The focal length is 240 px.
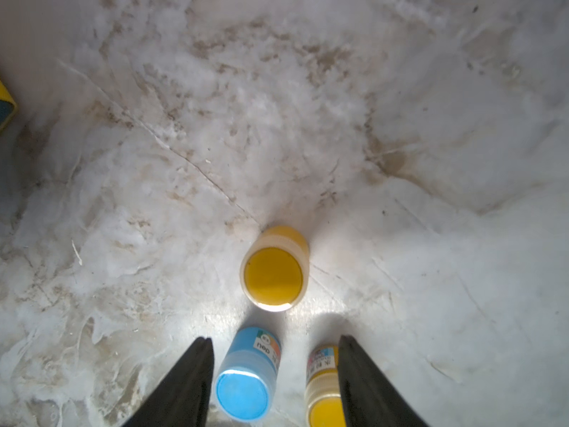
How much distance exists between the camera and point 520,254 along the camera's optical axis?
131 mm

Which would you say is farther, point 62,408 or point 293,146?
point 62,408

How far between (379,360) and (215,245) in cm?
12.3

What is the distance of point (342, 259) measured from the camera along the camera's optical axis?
0.143 meters

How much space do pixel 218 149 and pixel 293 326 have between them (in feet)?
0.373

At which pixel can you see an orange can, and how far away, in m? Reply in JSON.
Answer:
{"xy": [274, 269], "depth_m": 0.114}

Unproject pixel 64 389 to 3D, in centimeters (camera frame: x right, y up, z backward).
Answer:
(-18.3, -13.7, -19.2)

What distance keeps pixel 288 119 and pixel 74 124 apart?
14.0 cm

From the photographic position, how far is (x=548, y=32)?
112mm

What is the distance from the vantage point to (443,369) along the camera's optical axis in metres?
0.147

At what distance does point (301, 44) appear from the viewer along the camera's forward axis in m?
0.125

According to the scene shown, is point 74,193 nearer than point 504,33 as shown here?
No

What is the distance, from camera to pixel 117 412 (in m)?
0.189

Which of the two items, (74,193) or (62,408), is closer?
(74,193)

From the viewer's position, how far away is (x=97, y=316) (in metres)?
0.174

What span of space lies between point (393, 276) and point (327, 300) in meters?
0.041

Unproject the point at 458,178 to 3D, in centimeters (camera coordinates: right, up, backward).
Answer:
(9.0, 1.7, -12.8)

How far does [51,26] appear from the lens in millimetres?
139
